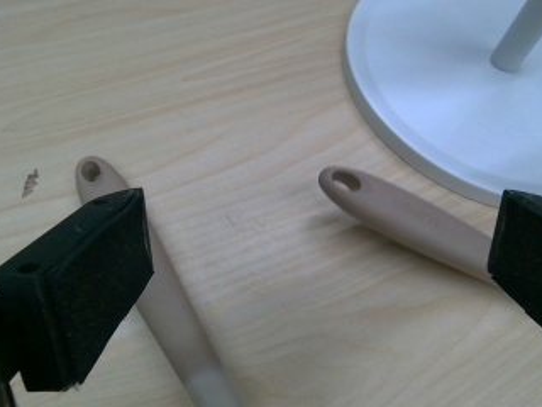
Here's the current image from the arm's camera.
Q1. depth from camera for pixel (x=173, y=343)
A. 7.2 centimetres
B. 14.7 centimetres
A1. B

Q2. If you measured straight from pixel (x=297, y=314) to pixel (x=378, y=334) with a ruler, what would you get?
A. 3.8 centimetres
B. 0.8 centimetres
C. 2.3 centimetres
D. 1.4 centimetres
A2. A

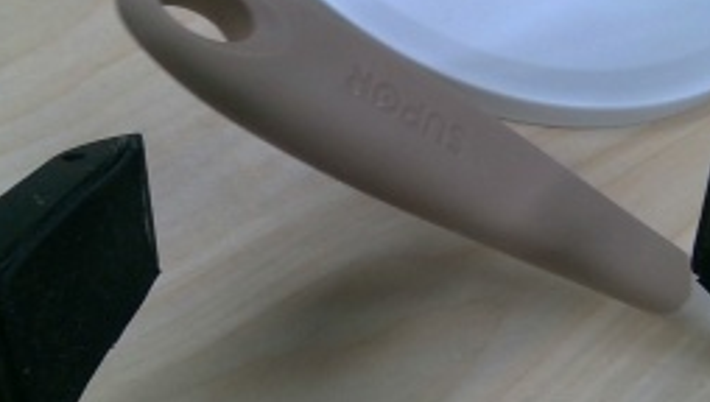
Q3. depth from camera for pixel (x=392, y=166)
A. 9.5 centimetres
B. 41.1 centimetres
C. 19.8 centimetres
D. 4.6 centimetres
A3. A

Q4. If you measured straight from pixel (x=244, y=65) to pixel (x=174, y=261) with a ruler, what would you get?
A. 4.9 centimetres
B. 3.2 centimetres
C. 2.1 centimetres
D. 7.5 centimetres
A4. D

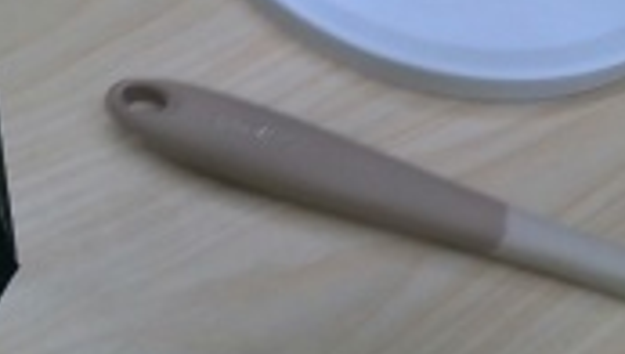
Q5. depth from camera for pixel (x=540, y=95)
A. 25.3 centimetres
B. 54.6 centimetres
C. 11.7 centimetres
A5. A

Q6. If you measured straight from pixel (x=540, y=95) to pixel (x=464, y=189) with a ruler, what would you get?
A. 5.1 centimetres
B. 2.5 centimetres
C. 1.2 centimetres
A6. A

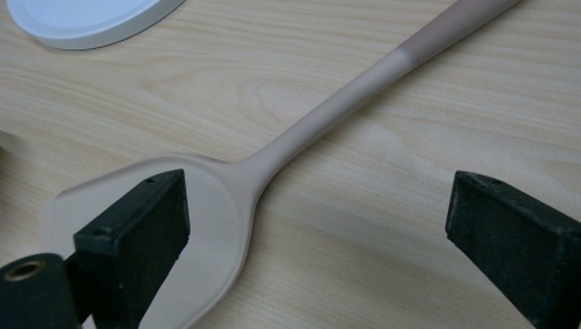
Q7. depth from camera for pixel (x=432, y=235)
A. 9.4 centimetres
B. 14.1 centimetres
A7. B

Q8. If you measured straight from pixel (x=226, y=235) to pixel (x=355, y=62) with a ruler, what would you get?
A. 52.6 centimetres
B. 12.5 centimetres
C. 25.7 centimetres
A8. B

